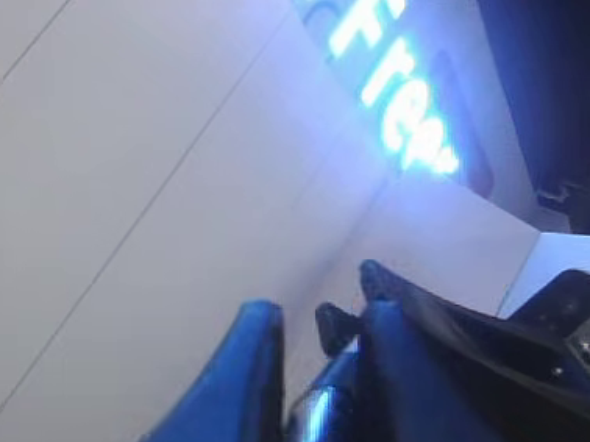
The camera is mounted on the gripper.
For the spot at 561,255 versus the spot at 572,167, the deeper object is the spot at 572,167.
Between the spot at 337,24 and the spot at 533,241, the more distant from the lens is the spot at 337,24.
Between the spot at 156,413 and the spot at 503,64, the one that lies farther from the camera is the spot at 503,64.
The spot at 515,124 sits 2.86 m from the camera.
distance from the spot at 533,241 to the spot at 572,167 is roughly 1.93 m
